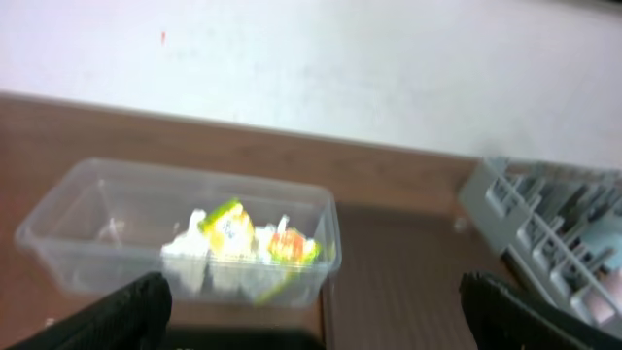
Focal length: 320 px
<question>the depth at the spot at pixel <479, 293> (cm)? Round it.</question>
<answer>9</answer>
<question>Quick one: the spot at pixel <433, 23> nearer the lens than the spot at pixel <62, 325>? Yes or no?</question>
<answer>no</answer>
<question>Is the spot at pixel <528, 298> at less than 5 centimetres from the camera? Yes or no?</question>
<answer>no</answer>
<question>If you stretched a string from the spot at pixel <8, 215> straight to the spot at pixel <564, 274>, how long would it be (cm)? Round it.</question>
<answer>76</answer>
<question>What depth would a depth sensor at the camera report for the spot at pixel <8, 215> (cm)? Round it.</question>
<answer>42</answer>
